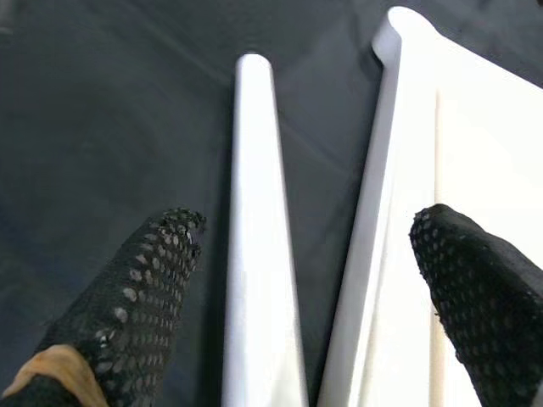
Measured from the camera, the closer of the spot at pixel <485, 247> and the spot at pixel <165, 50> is the spot at pixel <485, 247>.
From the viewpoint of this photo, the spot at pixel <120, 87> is 0.231 m away.
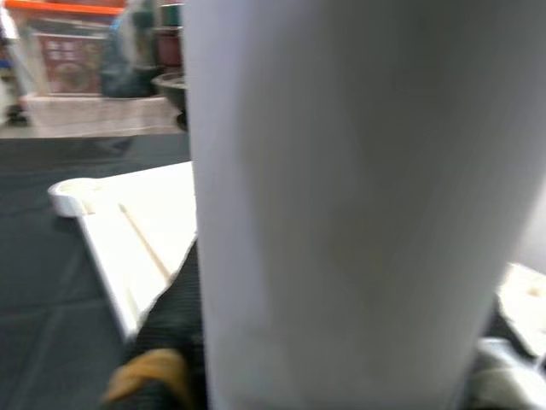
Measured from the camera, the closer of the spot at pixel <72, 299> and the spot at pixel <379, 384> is the spot at pixel <379, 384>.
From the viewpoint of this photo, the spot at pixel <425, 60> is 0.041 m away.
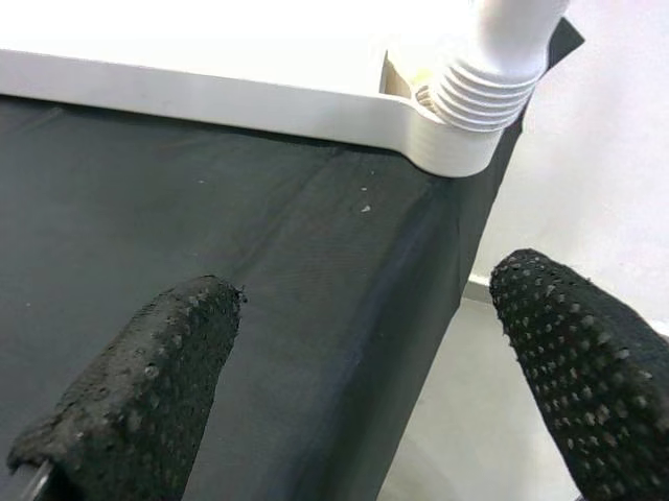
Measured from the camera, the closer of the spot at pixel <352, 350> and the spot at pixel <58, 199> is the spot at pixel <352, 350>.
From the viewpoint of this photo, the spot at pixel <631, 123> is 0.661 m away.
